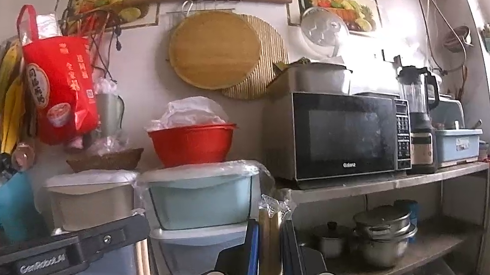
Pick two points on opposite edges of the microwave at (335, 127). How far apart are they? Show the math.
Actual size ≈ 25.6 cm
Opposite edges: (335, 94), (337, 177)
Size in pixels = sqrt((337 - 335)^2 + (177 - 94)^2) = 83 px
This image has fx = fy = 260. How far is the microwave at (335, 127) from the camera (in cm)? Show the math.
Depth = focal length * actual size / size in pixels = 260 * 25.6 / 83 = 80.2 cm
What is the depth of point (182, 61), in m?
0.936
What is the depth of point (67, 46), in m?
0.662
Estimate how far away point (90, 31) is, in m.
0.837
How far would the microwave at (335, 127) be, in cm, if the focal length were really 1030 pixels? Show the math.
Depth = focal length * actual size / size in pixels = 1030 * 25.6 / 83 = 317.7 cm
